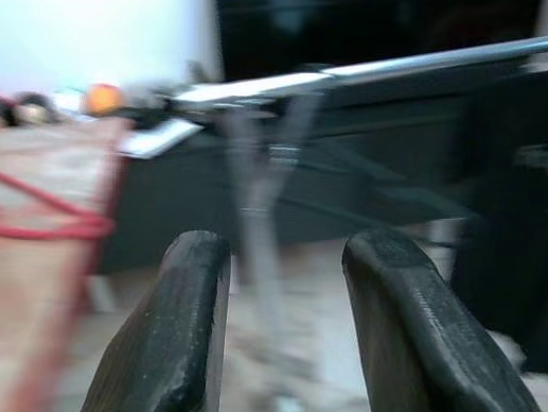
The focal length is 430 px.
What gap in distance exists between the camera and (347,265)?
0.10m

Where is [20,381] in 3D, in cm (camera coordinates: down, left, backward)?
(10.5, 15.2, -24.5)

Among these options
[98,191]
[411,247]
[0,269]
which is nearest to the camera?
[411,247]

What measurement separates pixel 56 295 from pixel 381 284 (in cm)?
30.9

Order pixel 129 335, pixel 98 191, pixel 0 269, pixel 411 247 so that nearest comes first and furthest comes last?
1. pixel 129 335
2. pixel 411 247
3. pixel 0 269
4. pixel 98 191

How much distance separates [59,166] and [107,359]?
1.804 ft

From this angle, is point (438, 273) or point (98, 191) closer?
point (438, 273)

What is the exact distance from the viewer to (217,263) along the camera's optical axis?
8.3 cm

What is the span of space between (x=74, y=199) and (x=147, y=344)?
0.44m

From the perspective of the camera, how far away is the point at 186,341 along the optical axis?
5.8 cm

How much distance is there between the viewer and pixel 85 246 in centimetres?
38.0

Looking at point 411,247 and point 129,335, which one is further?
point 411,247

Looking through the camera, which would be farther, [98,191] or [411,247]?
[98,191]

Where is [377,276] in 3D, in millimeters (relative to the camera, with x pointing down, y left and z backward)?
(13, -19, -78)

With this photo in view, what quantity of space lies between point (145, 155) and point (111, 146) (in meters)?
0.32

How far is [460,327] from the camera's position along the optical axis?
0.06 metres

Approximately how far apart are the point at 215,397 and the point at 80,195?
1.473 ft

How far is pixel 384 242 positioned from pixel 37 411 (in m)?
0.25

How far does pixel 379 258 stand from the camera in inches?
3.24

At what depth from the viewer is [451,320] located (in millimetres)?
63

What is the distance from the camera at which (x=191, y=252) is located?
8.4 cm

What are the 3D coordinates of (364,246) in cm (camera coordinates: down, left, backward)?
(0.9, -1.9, -9.2)

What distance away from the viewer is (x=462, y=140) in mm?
806
